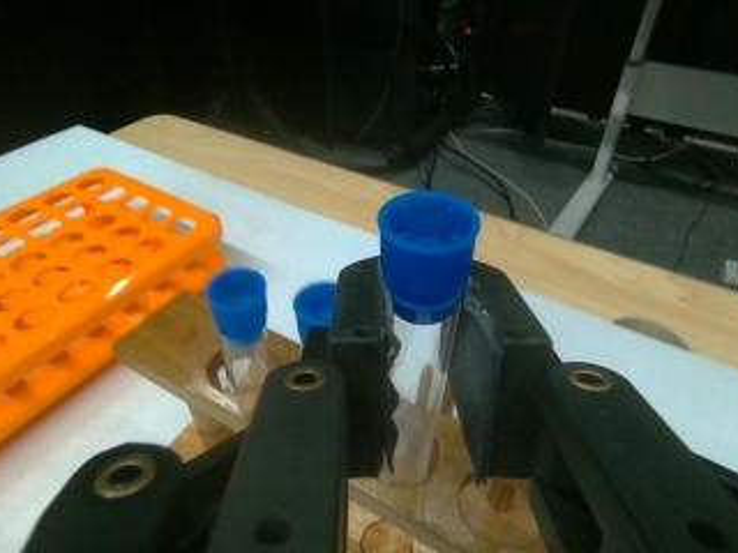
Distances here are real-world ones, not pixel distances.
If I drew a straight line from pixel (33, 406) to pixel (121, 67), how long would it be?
Roughly 1286 millimetres.
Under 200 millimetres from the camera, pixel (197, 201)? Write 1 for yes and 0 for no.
0
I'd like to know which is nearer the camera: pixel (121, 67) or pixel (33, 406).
Pixel (33, 406).
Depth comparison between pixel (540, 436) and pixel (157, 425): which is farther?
Pixel (157, 425).
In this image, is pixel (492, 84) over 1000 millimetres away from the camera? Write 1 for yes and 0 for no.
1
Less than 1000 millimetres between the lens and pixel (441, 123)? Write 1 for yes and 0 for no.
0
